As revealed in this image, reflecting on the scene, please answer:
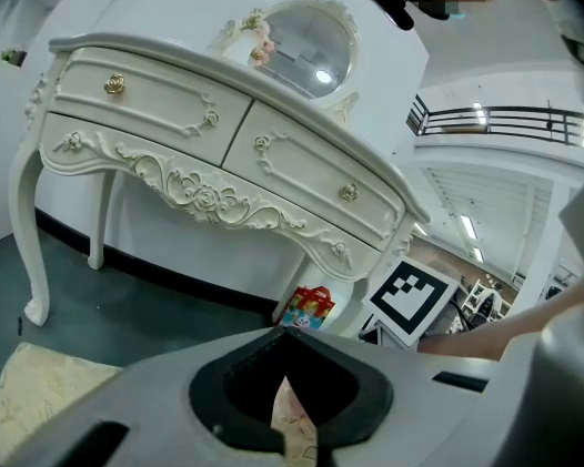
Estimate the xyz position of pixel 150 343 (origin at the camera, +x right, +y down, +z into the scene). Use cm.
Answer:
(-48.5, 37.5, 39.2)

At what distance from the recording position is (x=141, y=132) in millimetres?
170

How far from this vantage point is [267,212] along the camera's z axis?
0.880 ft

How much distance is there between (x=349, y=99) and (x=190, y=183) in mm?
740

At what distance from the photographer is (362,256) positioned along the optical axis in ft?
1.108

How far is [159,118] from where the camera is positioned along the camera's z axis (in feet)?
0.568

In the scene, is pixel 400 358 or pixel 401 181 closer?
pixel 400 358

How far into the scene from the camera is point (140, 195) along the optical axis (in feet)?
1.694

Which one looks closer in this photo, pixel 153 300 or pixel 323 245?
pixel 323 245

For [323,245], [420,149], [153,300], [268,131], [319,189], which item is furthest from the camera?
[420,149]

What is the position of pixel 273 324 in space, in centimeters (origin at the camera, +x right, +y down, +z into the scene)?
(-9.3, 48.1, 80.3)

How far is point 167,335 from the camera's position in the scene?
0.457 meters

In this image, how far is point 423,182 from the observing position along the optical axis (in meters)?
3.228

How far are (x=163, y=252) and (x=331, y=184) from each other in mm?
727

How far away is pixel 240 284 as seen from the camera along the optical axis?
30.21 inches

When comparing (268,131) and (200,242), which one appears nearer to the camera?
(268,131)

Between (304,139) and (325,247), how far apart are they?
19.1cm

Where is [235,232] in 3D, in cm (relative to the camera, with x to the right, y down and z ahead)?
(-23.8, -0.6, 68.6)

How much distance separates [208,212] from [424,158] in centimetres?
361.0

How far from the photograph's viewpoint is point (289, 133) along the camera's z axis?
0.240 metres

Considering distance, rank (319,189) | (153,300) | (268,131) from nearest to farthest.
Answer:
(268,131) → (319,189) → (153,300)

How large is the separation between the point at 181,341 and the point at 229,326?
0.745 ft

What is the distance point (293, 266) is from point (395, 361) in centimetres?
77.1
